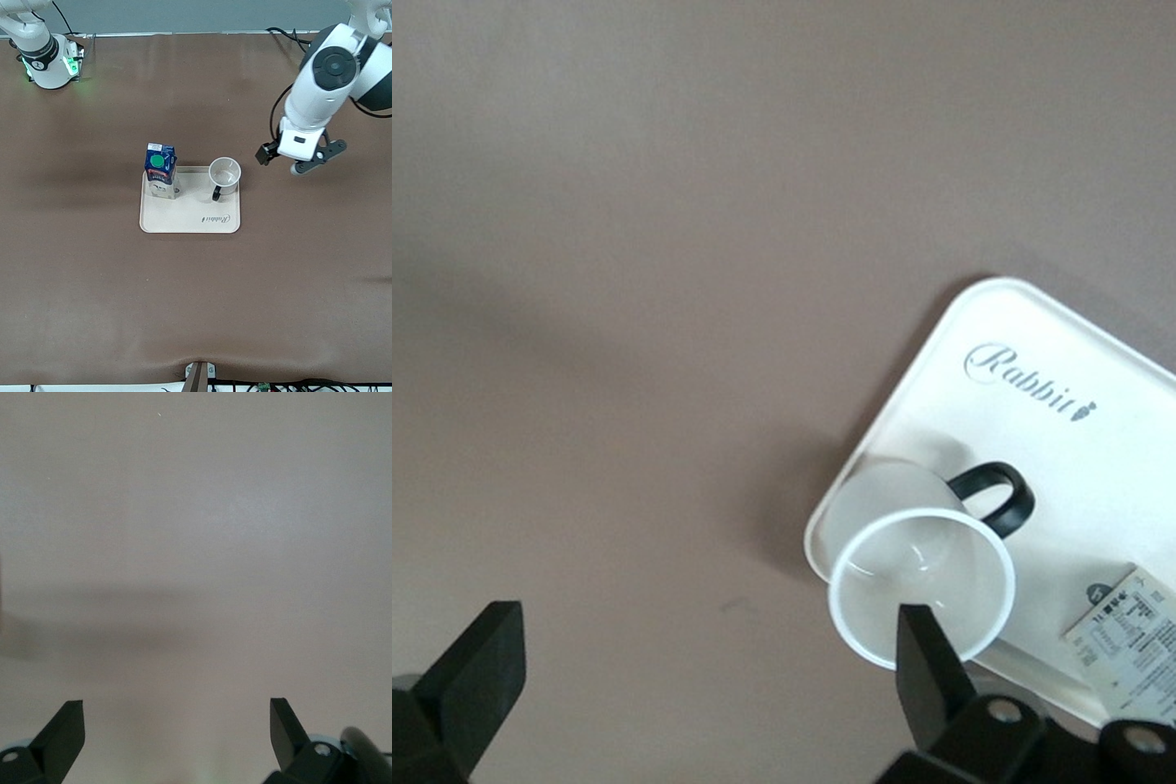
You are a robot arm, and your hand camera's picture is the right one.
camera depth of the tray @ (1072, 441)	40.6 centimetres
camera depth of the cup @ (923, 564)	41.6 centimetres
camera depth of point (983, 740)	9.8 centimetres
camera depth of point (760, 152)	36.3 centimetres
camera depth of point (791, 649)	43.6 centimetres
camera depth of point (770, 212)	37.1 centimetres
